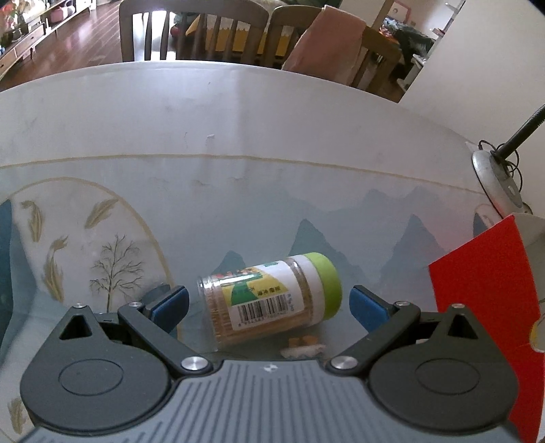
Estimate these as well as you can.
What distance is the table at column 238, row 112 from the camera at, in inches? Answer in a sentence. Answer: From where the picture was taken, the table at column 238, row 112 is about 9.7 in away.
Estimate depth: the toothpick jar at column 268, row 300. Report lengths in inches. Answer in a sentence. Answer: Looking through the camera, the toothpick jar at column 268, row 300 is about 4.9 in away.
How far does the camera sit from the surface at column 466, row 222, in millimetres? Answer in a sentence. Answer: The camera is separated from the surface at column 466, row 222 by 272 mm.
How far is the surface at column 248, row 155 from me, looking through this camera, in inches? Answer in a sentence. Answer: The distance from the camera to the surface at column 248, row 155 is 8.8 in.
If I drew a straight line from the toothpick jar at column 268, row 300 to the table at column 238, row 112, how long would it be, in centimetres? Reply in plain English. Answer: Straight-line distance, the toothpick jar at column 268, row 300 to the table at column 238, row 112: 20.1 cm.
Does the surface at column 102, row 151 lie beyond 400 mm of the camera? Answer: no
